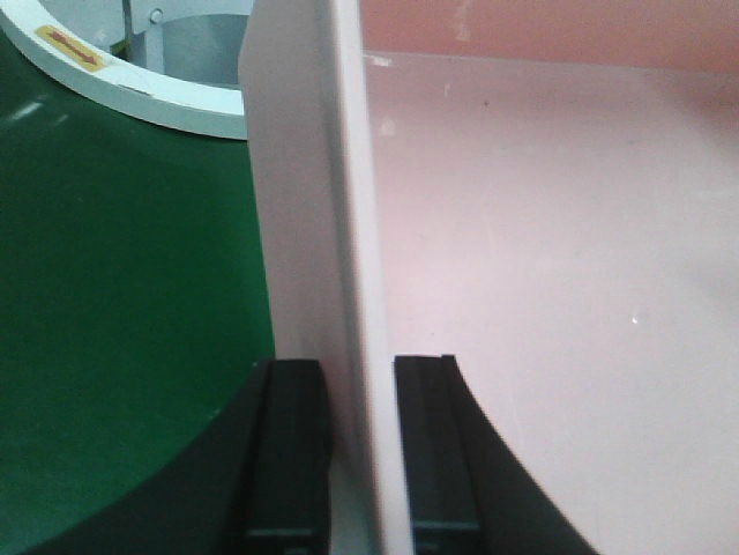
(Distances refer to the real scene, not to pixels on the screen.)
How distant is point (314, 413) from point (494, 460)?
31mm

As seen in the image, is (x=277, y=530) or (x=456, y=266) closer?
(x=277, y=530)

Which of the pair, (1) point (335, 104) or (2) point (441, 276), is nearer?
(1) point (335, 104)

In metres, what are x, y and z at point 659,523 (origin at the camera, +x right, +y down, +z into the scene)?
(0.113, 0.101, 0.214)

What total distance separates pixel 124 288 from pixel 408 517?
420 millimetres

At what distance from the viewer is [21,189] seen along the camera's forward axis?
0.492m

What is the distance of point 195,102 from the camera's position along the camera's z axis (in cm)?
55.8

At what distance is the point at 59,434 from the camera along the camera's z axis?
0.374 metres

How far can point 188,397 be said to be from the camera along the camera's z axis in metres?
0.405

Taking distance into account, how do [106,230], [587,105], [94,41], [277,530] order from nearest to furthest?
[277,530] → [587,105] → [106,230] → [94,41]

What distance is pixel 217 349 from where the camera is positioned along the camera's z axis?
0.433 metres

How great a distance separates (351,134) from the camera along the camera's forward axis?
4.13 inches

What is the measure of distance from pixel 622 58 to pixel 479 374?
16.2 cm

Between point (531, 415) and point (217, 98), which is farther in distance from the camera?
point (217, 98)

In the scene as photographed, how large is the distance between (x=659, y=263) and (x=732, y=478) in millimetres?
88

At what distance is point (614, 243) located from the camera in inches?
9.52

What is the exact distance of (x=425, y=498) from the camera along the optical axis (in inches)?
2.96

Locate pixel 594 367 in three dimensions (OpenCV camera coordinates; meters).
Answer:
(0.093, 0.045, 0.225)

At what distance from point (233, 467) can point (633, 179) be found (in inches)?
9.10

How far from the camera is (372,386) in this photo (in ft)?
0.300

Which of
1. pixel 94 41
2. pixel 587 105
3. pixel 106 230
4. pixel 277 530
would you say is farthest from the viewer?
pixel 94 41

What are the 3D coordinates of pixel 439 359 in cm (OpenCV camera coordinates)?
(1.5, 2.0, 10.5)

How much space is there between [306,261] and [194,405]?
0.296 meters
